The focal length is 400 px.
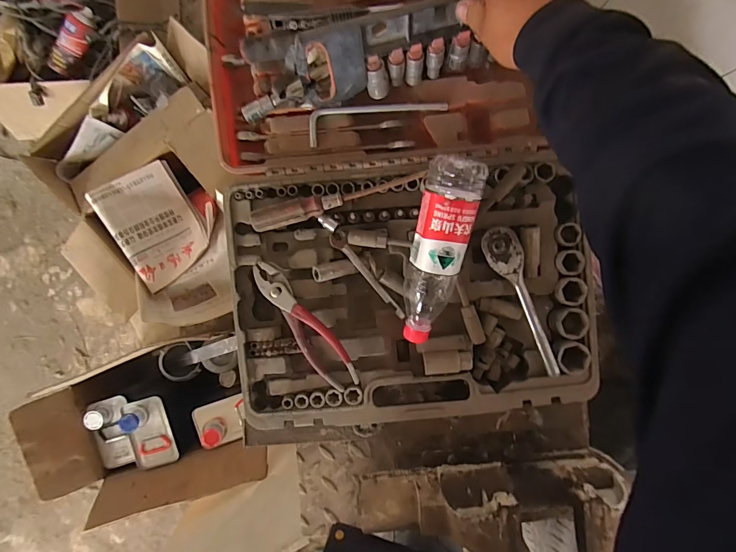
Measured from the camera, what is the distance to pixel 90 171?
1018 mm

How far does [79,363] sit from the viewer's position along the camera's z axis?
4.358 feet

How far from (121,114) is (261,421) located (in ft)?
3.109

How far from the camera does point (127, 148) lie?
3.281 ft

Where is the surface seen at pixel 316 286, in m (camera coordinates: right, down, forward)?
(-0.068, 0.013, 0.520)

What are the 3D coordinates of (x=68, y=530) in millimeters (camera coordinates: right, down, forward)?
(-1011, 856, 1338)

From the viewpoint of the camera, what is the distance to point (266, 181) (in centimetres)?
50.4

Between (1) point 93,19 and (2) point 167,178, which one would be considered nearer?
(2) point 167,178

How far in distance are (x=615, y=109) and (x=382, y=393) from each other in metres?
0.428

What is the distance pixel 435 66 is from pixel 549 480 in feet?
1.789

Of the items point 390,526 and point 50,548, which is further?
point 50,548

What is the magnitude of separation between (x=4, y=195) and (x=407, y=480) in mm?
1534

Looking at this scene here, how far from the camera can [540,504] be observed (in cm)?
50.4

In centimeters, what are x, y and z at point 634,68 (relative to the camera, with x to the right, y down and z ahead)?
(17.4, -13.6, 25.9)

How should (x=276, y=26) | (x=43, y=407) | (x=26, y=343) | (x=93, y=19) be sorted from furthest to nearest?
(x=26, y=343), (x=93, y=19), (x=43, y=407), (x=276, y=26)

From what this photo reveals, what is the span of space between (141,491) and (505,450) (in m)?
0.875

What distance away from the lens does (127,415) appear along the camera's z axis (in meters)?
0.957

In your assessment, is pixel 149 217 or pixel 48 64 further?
pixel 48 64

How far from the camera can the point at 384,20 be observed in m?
0.422

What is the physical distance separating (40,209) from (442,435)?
145.6cm

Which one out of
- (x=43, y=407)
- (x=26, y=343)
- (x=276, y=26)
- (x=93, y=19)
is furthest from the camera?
(x=26, y=343)

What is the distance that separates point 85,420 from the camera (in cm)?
100.4

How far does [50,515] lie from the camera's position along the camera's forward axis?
1342 millimetres
